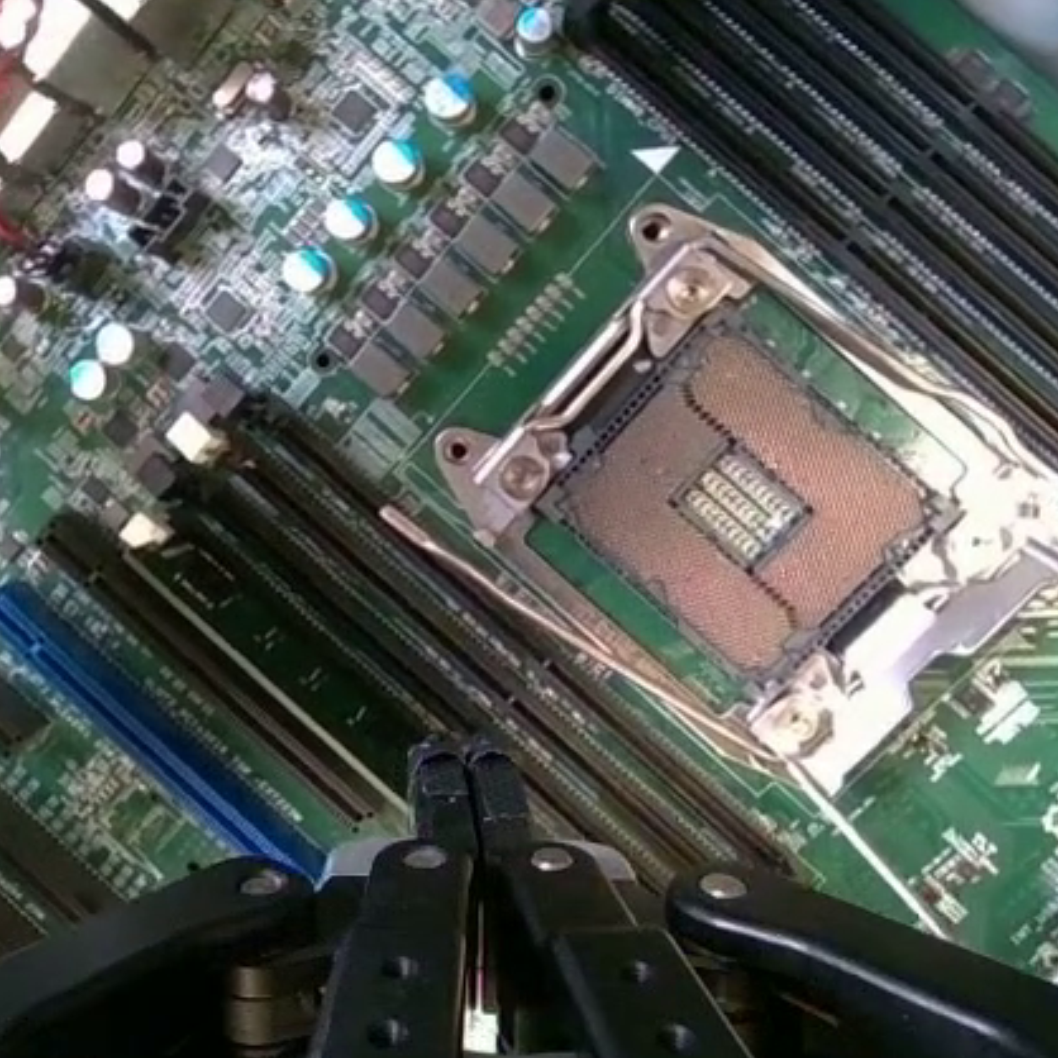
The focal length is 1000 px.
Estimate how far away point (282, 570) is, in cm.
20.2
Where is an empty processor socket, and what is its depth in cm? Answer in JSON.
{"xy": [737, 504], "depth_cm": 19.0}
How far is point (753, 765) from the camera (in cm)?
19.3
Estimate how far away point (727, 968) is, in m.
0.097
